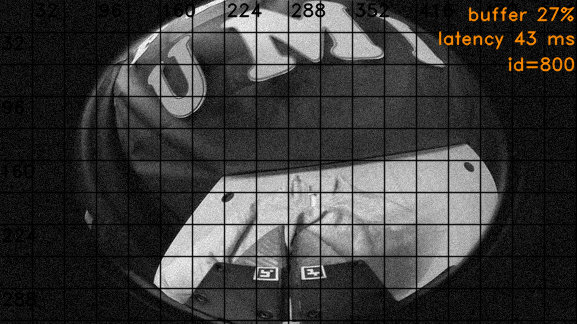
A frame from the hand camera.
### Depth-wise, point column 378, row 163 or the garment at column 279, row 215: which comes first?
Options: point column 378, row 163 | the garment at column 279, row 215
the garment at column 279, row 215

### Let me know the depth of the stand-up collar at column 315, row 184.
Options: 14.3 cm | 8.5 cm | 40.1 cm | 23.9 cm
40.1 cm

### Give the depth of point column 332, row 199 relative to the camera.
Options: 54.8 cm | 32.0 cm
32.0 cm

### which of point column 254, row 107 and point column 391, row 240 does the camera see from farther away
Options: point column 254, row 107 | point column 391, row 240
point column 254, row 107

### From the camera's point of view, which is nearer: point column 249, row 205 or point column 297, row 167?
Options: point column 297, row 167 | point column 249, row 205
point column 249, row 205

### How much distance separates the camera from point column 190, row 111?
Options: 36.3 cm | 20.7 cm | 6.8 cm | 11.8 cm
36.3 cm

